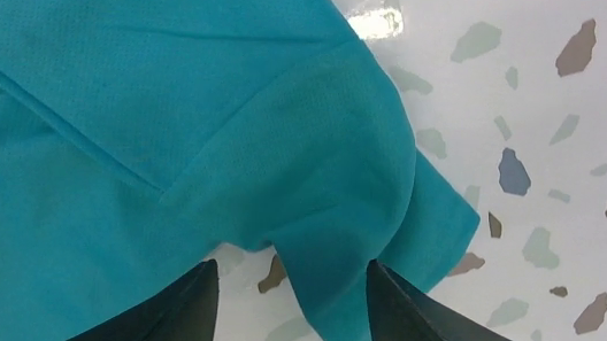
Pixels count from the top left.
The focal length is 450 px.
the teal cloth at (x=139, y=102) along-axis offset from the gripper tips: 4.9 cm
the teal cloth offset left or right of the jaws: 5.2 cm left
